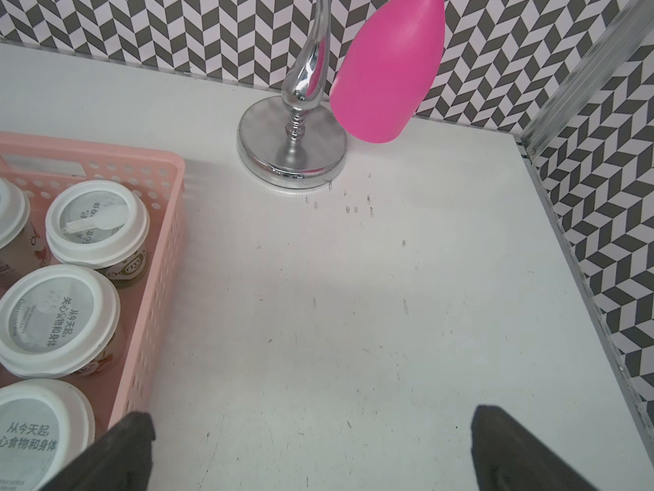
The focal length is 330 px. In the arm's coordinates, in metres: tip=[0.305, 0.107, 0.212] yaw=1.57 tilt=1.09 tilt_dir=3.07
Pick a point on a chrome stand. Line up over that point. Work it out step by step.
Chrome stand: at (291, 135)
Going straight down, the gripper lands at: (260, 462)
Offset right in the image ≈ 0.020 m
Offset up in the image ≈ 0.328 m
Image right, in the arm's axes = (cos(yaw), sin(yaw)) = (cos(1.57), sin(1.57)) = (0.001, 1.000)
Image up, in the arm's axes = (-sin(yaw), cos(yaw)) = (-1.000, 0.001)
Move = offset right × image right + offset up × image up = 0.020 × (0.001, 1.000) + 0.328 × (-1.000, 0.001) = (-0.328, 0.020) m
Target = tip + move = (0.305, 0.107) + (-0.328, 0.020) = (-0.023, 0.127) m
Distance to move = √((-0.328)² + 0.020²) = 0.329 m
Already lined up (within 0.02 m)? 0.329 ≥ 0.02, so no
